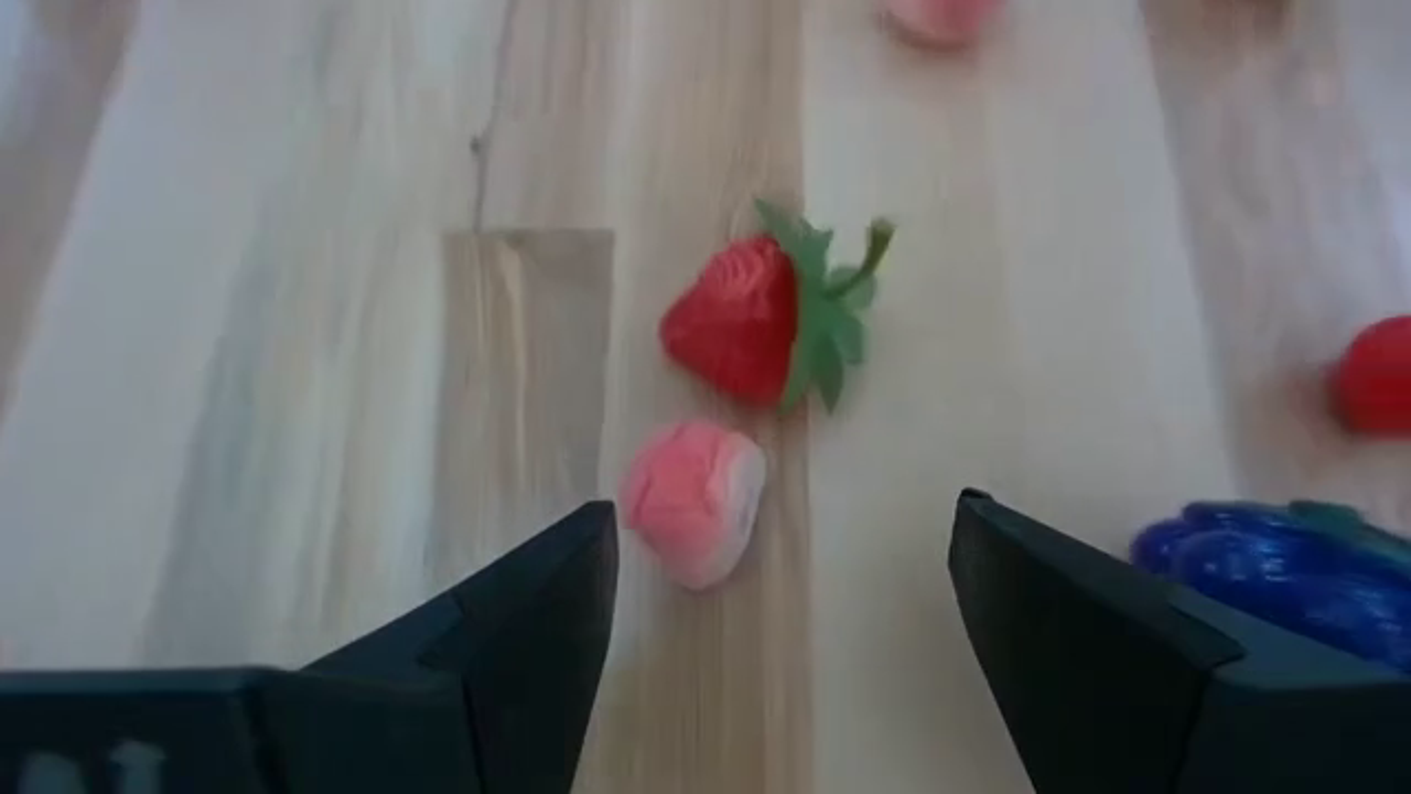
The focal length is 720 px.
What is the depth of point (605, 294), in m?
0.16
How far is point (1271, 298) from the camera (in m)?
0.16
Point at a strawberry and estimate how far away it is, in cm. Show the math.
Position in the image: (761, 329)
Opposite edges: (695, 283), (860, 323)
Size in the image = √((860 - 695)² + (323 - 283)²) = 170 px
Real size ≈ 3.4 cm
Distance from the camera = focal length × real size / size in the image = 720 × 3.4 / 170 = 14.4 cm
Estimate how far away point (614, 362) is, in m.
0.16
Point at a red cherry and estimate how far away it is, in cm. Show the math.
Position in the image: (1374, 367)
Opposite edges: (1371, 327), (1371, 433)
Size in the image = 433 - 327 = 106 px
Real size ≈ 2.1 cm
Distance from the camera = focal length × real size / size in the image = 720 × 2.1 / 106 = 14.3 cm
